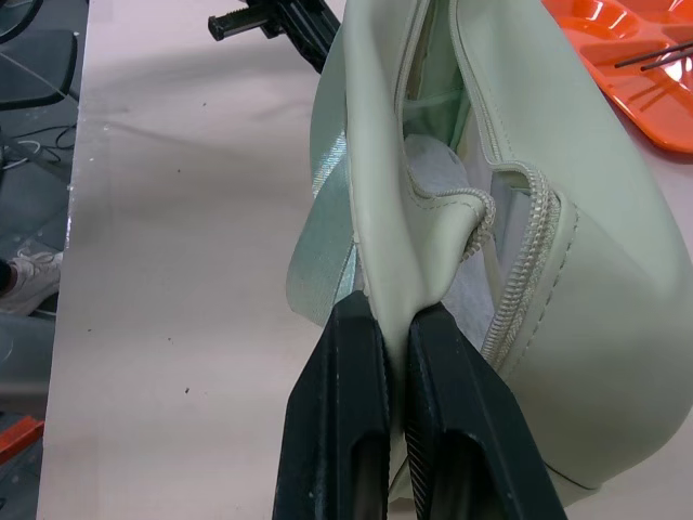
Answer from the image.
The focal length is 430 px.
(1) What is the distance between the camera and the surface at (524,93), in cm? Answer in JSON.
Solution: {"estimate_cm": 13.0}
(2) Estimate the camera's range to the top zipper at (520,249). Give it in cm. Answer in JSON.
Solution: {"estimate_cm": 9.1}
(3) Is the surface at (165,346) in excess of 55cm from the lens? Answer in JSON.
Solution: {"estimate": false}
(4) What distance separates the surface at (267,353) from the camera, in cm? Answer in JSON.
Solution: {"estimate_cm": 23.2}
